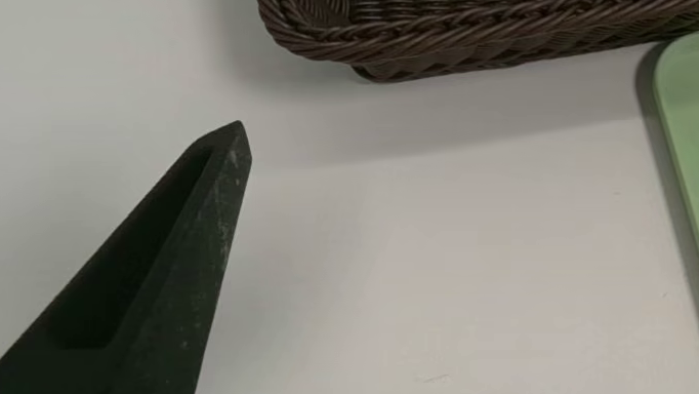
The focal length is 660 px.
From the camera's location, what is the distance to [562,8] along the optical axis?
28.9 centimetres

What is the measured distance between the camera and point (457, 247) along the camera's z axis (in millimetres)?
362

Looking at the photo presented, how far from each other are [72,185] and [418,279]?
8.40 inches

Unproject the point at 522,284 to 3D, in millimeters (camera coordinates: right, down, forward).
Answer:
(93, 47, 348)

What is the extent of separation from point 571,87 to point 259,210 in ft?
0.65

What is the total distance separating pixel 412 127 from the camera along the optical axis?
0.39 m

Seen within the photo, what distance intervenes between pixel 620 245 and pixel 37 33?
1.287ft

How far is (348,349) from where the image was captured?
353 mm

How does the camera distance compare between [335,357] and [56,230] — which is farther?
[56,230]

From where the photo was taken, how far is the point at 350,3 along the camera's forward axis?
41.2cm

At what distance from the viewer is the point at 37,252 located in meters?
0.40

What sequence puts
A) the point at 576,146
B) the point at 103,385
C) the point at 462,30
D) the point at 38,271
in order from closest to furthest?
1. the point at 103,385
2. the point at 462,30
3. the point at 576,146
4. the point at 38,271

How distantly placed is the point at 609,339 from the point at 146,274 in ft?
0.97

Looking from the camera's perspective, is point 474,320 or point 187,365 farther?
point 474,320

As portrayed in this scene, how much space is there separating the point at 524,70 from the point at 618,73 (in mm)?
57

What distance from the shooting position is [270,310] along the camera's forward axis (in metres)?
0.37

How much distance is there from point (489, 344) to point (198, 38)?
264 mm

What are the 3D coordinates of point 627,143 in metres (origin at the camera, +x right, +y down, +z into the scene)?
(0.162, -0.031, 0.365)

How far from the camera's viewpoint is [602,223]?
352mm

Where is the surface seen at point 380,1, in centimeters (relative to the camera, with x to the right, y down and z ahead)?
(2.0, -12.3, 41.1)

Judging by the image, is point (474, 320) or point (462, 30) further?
point (474, 320)

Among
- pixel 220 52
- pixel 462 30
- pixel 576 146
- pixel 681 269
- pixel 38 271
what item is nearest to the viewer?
pixel 462 30

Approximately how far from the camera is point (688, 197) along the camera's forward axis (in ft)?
1.11
